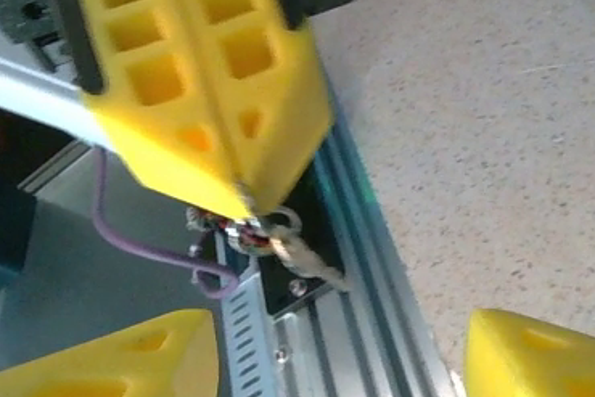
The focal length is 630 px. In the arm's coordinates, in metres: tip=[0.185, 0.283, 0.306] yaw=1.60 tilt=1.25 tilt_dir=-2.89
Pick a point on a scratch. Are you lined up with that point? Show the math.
Scratch: pixel (558, 66)
Where the gripper would land if lowered vertically: below the picture
Error right in the picture ~ 0.005 m
Error up in the picture ~ 0.299 m
Picture right, in the arm's axes = (cos(yaw), sin(yaw)) = (cos(1.60), sin(1.60)) = (-0.029, 1.000)
Picture up, in the arm's axes = (-sin(yaw), cos(yaw)) = (-1.000, -0.029)
Move = error right * picture right + error up * picture up = 0.005 * (-0.029, 1.000) + 0.299 * (-1.000, -0.029) = (-0.299, -0.004) m
Goal = tip + move = (0.185, 0.283) + (-0.299, -0.004) = (-0.114, 0.279) m
Distance to move = sqrt((-0.299)**2 + (-0.004)**2) = 0.299 m
Lined up (within 0.02 m)? 0.299 >= 0.02, so no
